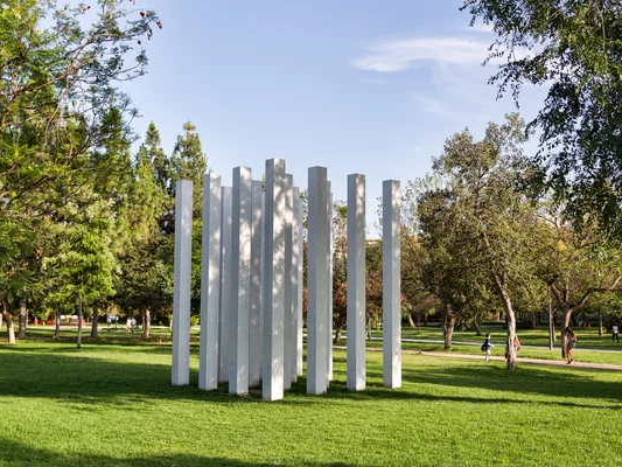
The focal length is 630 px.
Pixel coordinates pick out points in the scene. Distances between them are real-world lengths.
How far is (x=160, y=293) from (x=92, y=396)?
26967 mm

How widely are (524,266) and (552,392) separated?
19.5 feet

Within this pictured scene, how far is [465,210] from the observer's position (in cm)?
2126

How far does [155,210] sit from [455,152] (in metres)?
28.3

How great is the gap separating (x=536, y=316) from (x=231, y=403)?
216ft

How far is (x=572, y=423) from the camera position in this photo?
11.5 meters

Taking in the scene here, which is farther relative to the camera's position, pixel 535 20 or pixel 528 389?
pixel 528 389

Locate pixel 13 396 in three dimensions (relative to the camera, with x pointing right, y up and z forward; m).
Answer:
(-6.68, -3.65, 14.10)

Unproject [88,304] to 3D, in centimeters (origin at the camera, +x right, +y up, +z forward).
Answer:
(-1372, -435, 3872)

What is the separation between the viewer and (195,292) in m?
37.7

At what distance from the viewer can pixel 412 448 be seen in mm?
9249

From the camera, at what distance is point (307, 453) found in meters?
8.91

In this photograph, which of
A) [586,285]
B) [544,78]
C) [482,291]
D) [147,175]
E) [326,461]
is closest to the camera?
[326,461]

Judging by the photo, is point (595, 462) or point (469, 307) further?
point (469, 307)

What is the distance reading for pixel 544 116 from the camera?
1417 cm

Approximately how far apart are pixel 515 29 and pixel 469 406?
8.17 m

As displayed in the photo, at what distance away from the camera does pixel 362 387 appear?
1555 cm

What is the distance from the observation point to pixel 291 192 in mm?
15654

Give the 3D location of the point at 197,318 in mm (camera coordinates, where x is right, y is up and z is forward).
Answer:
(-8749, -6539, 48647)

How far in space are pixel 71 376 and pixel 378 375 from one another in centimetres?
922

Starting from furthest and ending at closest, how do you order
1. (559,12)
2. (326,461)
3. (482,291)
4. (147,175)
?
(147,175) → (482,291) → (559,12) → (326,461)

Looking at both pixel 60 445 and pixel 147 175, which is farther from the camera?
pixel 147 175

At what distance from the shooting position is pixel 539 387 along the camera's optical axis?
17.5 meters
